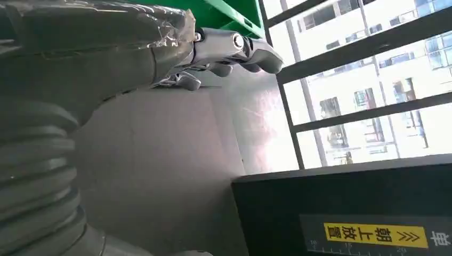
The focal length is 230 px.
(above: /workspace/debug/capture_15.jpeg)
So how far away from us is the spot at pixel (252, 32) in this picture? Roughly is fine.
Approximately 303 mm.
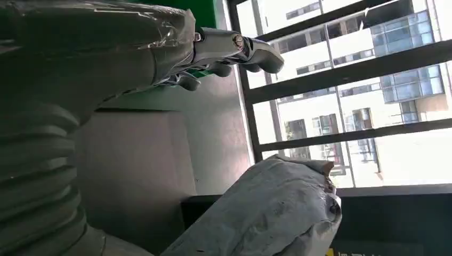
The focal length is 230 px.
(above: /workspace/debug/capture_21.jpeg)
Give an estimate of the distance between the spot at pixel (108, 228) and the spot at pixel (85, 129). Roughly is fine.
Approximately 106 mm.
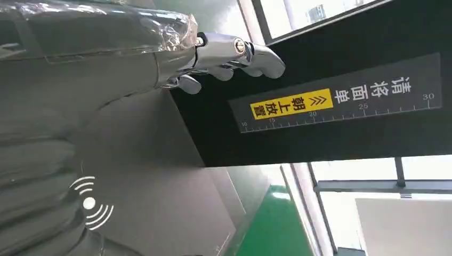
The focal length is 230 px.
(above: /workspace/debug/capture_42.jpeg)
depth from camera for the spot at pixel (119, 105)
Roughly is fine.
Approximately 261 mm.
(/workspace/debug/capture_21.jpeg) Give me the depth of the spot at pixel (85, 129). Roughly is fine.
Approximately 235 mm.
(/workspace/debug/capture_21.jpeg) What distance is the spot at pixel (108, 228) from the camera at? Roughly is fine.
Approximately 237 mm.
